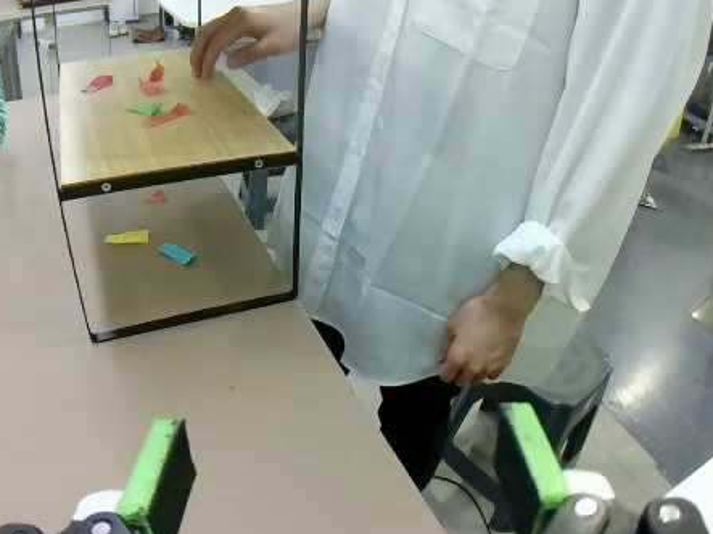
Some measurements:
Query: Distance of the spot at pixel (x=8, y=208) from the lens?
Result: 0.68 m
Query: In terms of distance to the camera, which is greater: the spot at pixel (x=700, y=221) or the spot at pixel (x=70, y=102)?
Result: the spot at pixel (x=700, y=221)
Query: What margin of depth does the spot at pixel (x=583, y=330) have over the spot at pixel (x=235, y=417)?
Result: 1.46 m
Query: how far away is the spot at pixel (x=630, y=351) from the camera in this shot
Result: 1.83 m
Query: Report the depth value at the spot at pixel (x=596, y=439).
Result: 1.51 m
